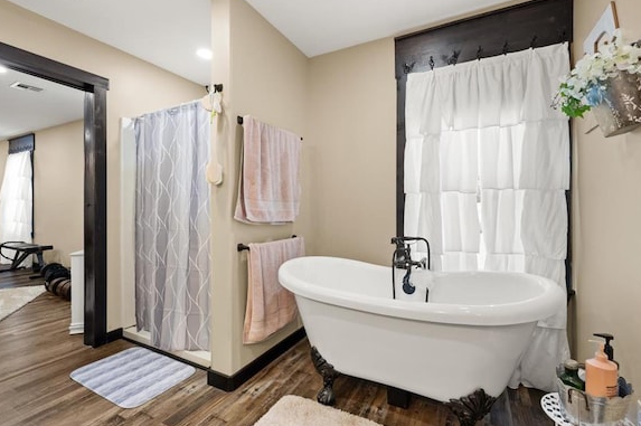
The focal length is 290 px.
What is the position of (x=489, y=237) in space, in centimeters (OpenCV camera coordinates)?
(114, 17, 188)

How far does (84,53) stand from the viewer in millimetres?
2345

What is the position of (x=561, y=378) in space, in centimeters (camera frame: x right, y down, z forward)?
(89, 61, 101)

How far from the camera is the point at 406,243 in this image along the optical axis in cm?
218

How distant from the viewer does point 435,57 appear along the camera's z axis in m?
2.14

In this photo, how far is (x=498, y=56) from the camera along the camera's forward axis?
1930mm

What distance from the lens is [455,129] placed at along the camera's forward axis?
6.60ft

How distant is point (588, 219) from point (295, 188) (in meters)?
1.88

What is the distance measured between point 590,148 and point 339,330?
1685 millimetres

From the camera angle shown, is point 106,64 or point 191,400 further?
point 106,64

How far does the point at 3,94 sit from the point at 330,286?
4.61 metres

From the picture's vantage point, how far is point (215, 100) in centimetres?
183

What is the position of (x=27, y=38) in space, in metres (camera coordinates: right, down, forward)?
(-1.95, -1.16, 2.05)

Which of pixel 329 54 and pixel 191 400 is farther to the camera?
pixel 329 54

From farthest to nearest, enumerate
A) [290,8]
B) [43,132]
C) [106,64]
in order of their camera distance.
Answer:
[43,132] > [106,64] > [290,8]

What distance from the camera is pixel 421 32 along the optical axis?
2.19 m

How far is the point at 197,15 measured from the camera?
2.09 metres

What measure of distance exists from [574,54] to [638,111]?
1054 millimetres

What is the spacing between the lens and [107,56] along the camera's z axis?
8.17 feet

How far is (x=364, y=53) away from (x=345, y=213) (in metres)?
1.35

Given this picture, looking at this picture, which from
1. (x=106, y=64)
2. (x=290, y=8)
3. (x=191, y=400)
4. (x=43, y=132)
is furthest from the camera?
(x=43, y=132)

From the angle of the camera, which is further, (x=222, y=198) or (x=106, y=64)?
(x=106, y=64)

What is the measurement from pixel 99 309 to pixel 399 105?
2922 mm
